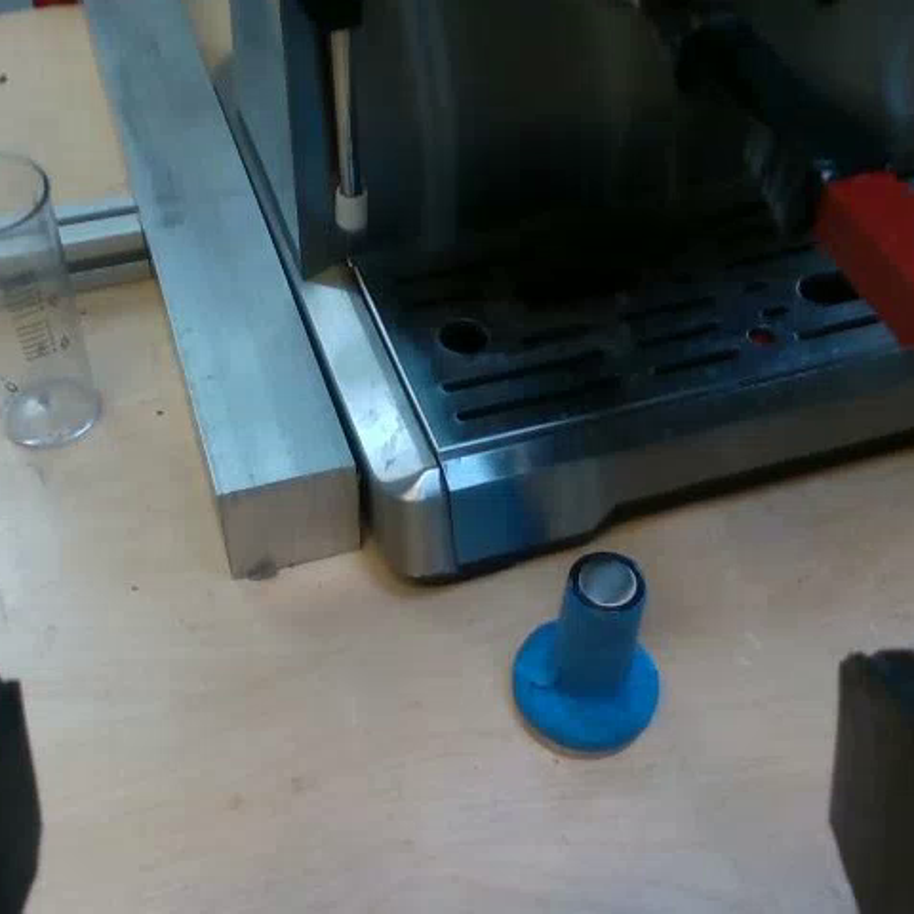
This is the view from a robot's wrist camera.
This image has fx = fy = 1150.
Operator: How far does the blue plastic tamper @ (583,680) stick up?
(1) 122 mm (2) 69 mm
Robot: 2
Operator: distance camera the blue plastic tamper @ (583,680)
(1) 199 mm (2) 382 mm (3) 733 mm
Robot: 2
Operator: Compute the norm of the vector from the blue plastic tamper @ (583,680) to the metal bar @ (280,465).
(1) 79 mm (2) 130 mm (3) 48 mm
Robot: 2
